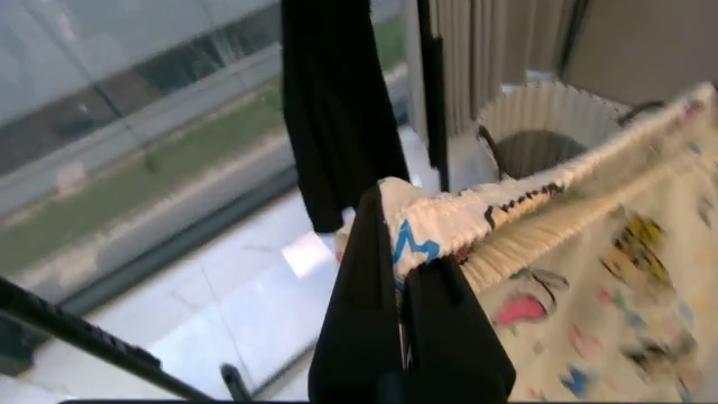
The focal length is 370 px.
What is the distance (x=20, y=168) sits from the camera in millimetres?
1076

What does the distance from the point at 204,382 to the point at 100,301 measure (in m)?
0.54

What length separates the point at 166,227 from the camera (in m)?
1.40

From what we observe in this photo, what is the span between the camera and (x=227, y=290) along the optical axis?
50.30 inches

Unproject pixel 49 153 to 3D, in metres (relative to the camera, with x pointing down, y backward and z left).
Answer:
(-0.143, -1.098, 0.928)

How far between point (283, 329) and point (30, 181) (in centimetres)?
88.7

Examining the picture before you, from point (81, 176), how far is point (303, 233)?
0.75m

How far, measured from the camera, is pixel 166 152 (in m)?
1.29

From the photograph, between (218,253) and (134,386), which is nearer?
(134,386)

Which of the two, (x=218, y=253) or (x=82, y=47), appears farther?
(x=218, y=253)

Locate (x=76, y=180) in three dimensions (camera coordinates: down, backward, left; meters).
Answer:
(-0.066, -1.171, 0.902)

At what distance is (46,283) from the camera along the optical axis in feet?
4.11

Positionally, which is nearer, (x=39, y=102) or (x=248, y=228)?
(x=39, y=102)

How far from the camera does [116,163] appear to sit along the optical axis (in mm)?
1215

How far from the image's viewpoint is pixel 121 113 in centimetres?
116.8

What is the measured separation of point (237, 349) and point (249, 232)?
0.45 m

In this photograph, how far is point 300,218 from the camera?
4.723ft

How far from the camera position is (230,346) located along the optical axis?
1143mm

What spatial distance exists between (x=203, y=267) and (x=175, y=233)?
195 mm

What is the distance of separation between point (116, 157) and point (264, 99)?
551 millimetres

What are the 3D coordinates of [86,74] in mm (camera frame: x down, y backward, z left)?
(-370, -1070, 794)
